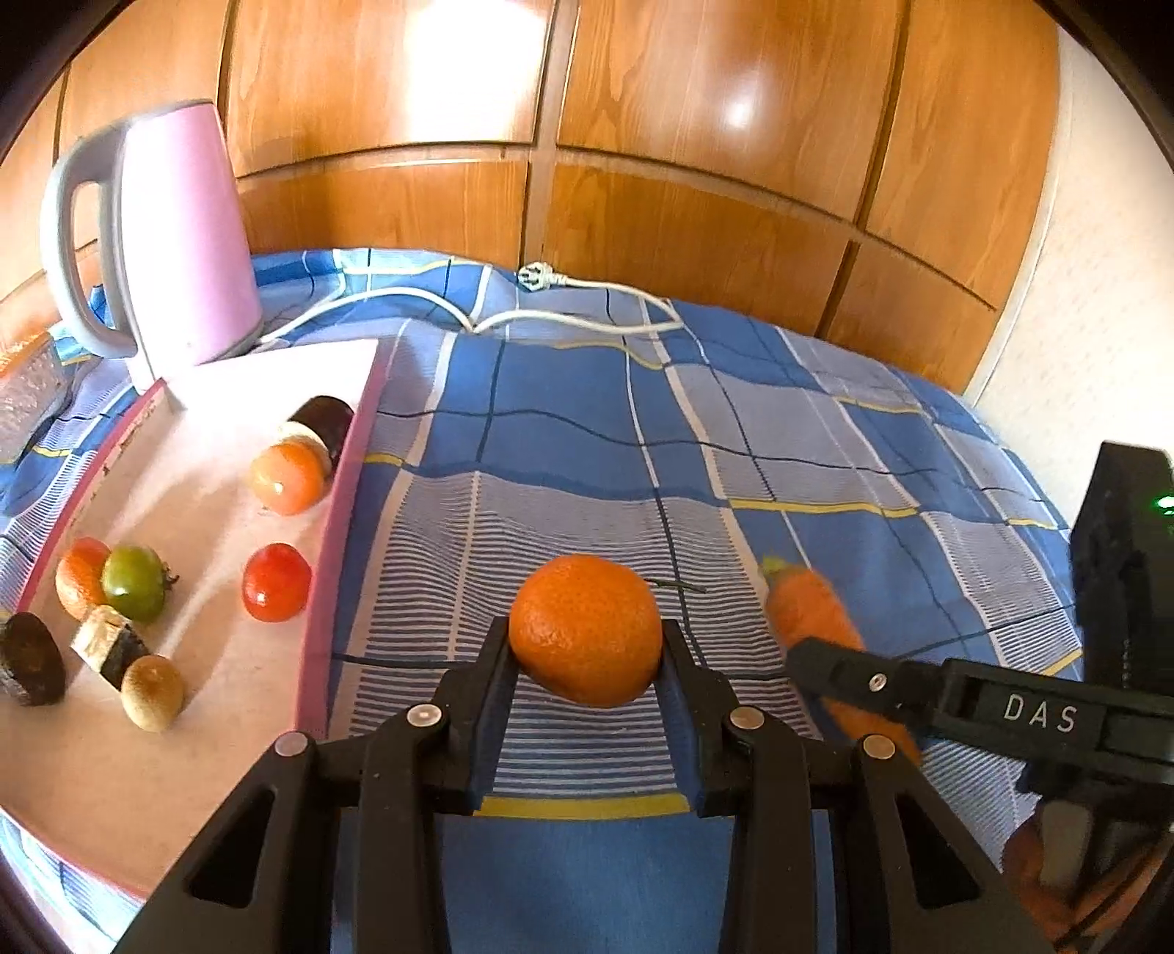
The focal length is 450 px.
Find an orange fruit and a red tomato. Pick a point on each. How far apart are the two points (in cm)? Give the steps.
Orange fruit: pixel (585, 621), depth ≈ 9.4 cm
Red tomato: pixel (275, 584), depth ≈ 13.2 cm
Gap across the image ≈ 11.0 cm
Depth gap = 13.2 - 9.4 = 3.8 cm
Distance = √(gap across the image² + depth gap²) = √(11.0² + 3.8²) = 11.6 cm
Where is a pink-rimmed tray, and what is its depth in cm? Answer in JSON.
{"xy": [242, 693], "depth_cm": 11.7}
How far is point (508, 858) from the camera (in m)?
0.103
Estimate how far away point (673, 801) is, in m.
0.123
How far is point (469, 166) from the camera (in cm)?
34.9
